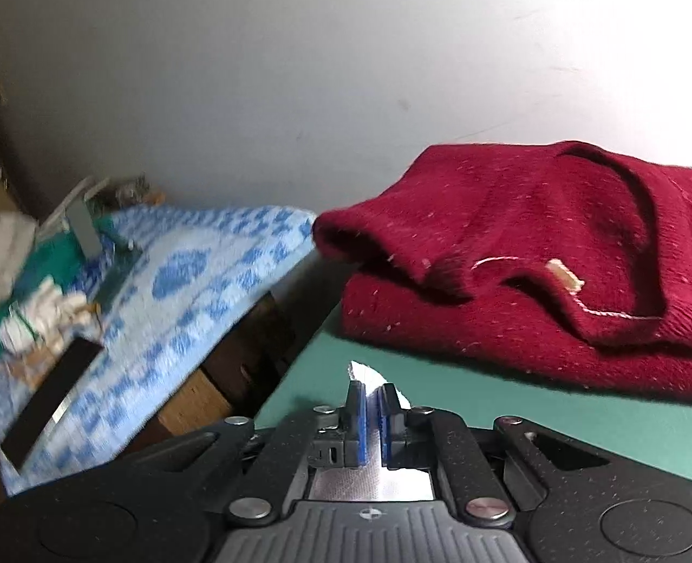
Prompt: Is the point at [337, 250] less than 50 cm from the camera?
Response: Yes

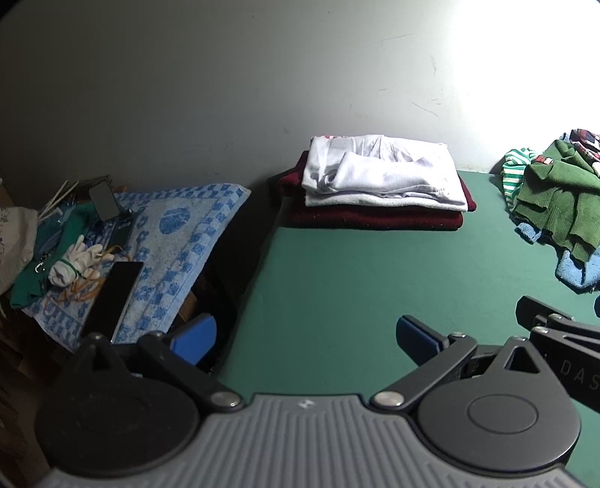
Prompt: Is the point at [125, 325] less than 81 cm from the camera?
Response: Yes

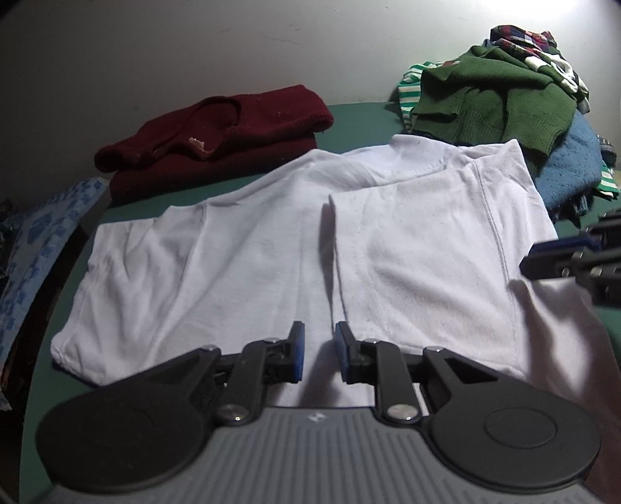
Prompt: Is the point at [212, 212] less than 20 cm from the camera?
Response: No

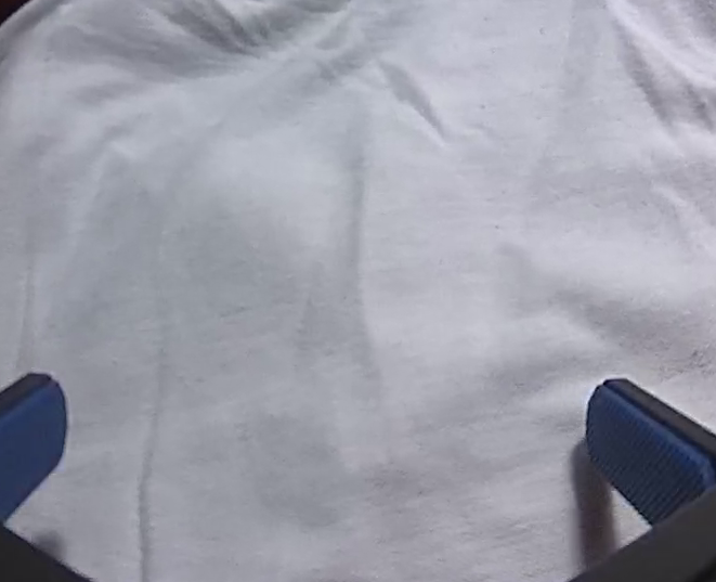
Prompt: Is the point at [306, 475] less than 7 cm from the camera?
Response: No

